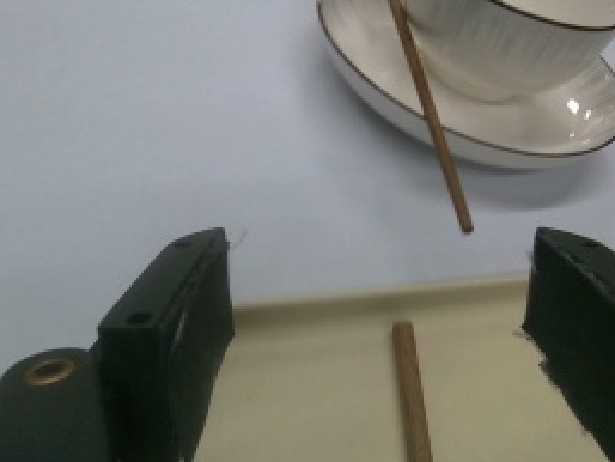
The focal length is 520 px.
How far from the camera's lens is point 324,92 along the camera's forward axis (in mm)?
277

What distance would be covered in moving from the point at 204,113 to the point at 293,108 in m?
0.04

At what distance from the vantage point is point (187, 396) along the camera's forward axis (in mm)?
75

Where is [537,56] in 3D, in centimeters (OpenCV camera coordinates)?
(10.6, -8.1, 23.5)

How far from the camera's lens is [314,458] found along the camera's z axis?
0.15m

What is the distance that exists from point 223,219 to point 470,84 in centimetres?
15.3

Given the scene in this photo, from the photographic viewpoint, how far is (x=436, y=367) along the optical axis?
0.18m

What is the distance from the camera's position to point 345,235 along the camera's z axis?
0.22 metres

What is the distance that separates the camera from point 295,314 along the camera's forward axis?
178 mm

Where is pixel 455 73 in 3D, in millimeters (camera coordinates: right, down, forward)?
(77, -82, 267)

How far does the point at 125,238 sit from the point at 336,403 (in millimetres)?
96

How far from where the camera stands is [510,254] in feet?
0.75

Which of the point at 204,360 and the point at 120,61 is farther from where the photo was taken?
the point at 120,61

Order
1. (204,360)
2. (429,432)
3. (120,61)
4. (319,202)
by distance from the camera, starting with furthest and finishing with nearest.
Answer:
(120,61), (319,202), (429,432), (204,360)

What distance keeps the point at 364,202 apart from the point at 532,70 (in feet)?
0.34

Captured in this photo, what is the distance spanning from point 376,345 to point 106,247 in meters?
0.10

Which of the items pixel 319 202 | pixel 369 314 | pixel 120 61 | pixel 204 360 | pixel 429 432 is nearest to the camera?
pixel 204 360

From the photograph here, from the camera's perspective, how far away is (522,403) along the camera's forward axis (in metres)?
0.18

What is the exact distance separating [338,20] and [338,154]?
0.307 ft

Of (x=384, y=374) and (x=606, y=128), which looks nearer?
(x=384, y=374)

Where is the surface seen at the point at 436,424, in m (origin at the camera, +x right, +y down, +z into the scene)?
(0.043, 0.064, 0.169)

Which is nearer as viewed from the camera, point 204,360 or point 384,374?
point 204,360

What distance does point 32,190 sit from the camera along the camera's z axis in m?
0.20
